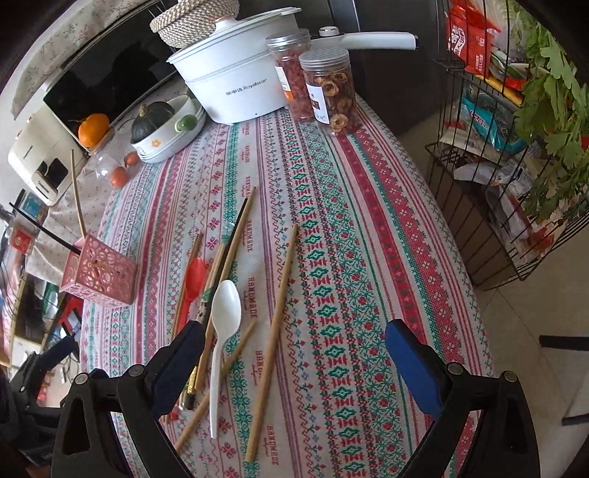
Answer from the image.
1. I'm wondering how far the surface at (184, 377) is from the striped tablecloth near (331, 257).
158 mm
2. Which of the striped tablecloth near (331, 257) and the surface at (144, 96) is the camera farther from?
the surface at (144, 96)
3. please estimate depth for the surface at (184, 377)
81 mm
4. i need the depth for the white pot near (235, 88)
258 mm
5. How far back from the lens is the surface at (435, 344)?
145 mm
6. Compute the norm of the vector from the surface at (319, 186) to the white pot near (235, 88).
209 mm
